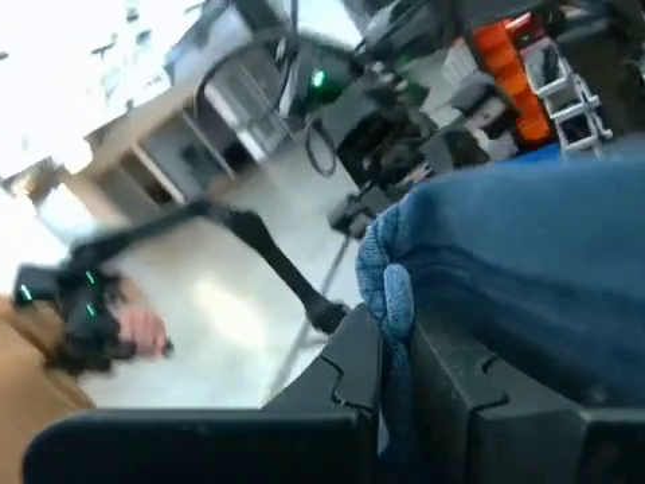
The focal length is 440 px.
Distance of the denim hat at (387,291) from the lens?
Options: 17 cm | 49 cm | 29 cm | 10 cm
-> 10 cm
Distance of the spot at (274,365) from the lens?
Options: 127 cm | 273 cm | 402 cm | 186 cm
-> 273 cm
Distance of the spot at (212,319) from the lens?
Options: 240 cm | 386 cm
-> 386 cm
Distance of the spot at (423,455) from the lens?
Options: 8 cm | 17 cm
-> 8 cm
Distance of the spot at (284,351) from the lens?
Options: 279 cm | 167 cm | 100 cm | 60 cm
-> 279 cm
